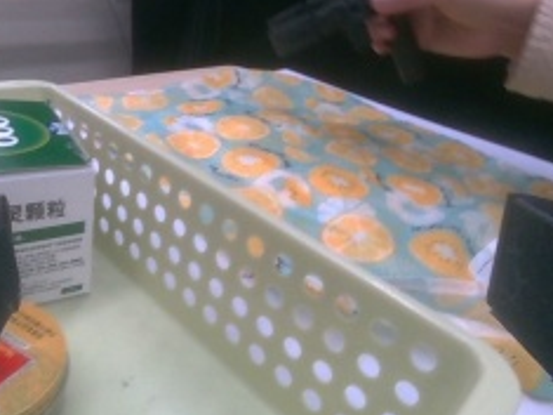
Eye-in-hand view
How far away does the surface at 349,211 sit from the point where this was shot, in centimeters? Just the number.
40.7
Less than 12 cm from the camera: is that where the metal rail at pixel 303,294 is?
not in this picture
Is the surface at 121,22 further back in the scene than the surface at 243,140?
yes
